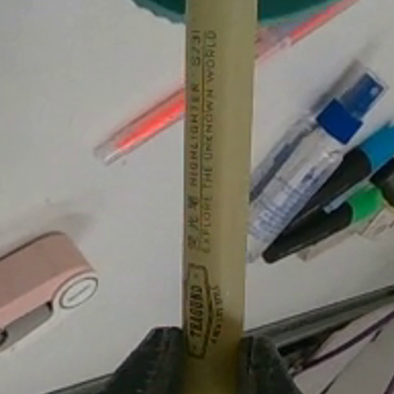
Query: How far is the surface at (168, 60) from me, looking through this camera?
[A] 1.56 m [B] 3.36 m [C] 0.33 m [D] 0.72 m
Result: C
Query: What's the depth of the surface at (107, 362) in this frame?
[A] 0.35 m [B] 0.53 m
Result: B
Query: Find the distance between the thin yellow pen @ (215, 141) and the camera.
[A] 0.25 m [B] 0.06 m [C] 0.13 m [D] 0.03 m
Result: C
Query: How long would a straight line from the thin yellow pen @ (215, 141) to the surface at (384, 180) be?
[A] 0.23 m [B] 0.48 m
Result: B
